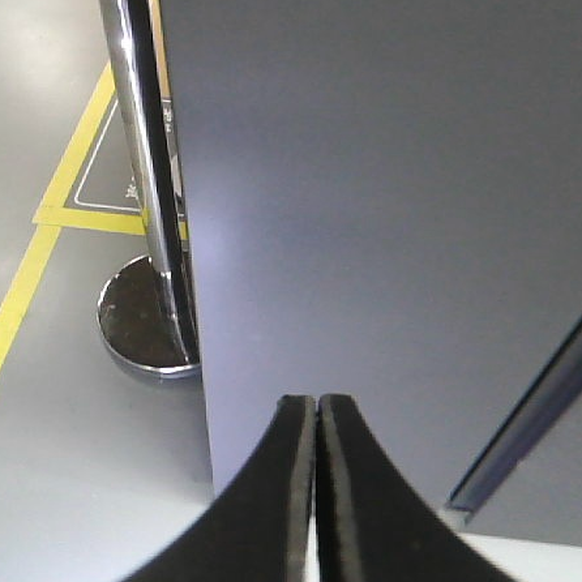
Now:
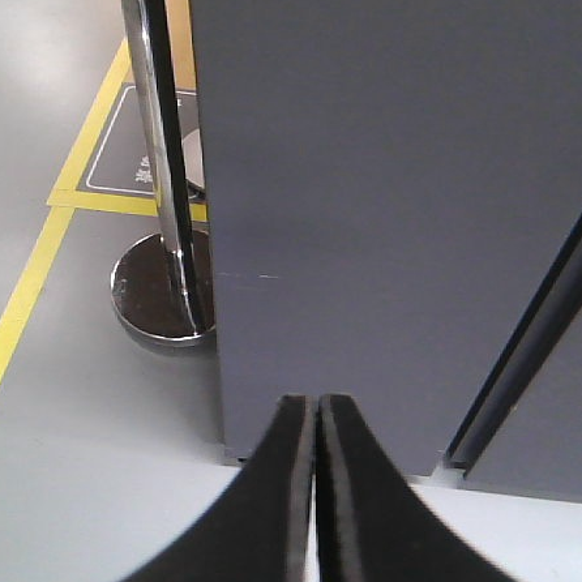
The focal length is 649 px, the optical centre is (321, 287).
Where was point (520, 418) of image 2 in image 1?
[527, 470]
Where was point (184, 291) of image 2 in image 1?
[174, 317]
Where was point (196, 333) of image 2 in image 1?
[187, 363]
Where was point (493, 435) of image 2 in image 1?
[498, 485]
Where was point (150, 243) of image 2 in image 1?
[139, 265]
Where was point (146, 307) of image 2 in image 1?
[135, 334]
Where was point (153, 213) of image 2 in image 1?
[141, 232]
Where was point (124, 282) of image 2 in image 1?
[112, 308]
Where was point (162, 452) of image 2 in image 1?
[149, 491]
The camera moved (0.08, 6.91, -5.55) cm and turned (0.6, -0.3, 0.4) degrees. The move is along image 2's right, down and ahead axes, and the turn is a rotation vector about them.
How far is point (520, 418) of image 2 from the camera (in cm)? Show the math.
In image 1: (527, 470)
Lens distortion: small
Corrected for the turn = (527, 470) rotated by (-0.6, 0.3, -0.4) degrees = (533, 476)
Parallax in y = 476 - 418 = 58 px
Pixels from centre = 476 - 287 = 189 px
Depth = (focal length * move down - pixels from centre * move ahead) / parallax = (649 * 6.91 - 189 * (-5.55)) / 58 = (4484.59 - (-1048.95)) / 58 = 5533.54 / 58 = 95.4 cm
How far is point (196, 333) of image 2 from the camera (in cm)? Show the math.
In image 1: (187, 363)
Lens distortion: small
Corrected for the turn = (187, 363) rotated by (-0.6, 0.3, -0.4) degrees = (191, 371)
Parallax in y = 371 - 333 = 38 px
Pixels from centre = 371 - 287 = 84 px
Depth = (focal length * move down - pixels from centre * move ahead) / parallax = (649 * 6.91 - 84 * (-5.55)) / 38 = (4484.59 - (-466.2)) / 38 = 4950.79 / 38 = 130.3 cm
